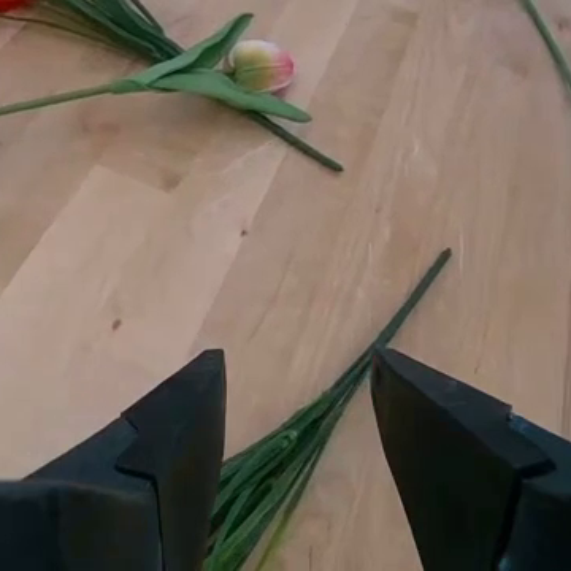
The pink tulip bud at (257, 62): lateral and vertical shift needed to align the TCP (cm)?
0.6 centimetres left and 7.9 centimetres up
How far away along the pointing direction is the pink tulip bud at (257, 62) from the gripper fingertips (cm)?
23.9 centimetres
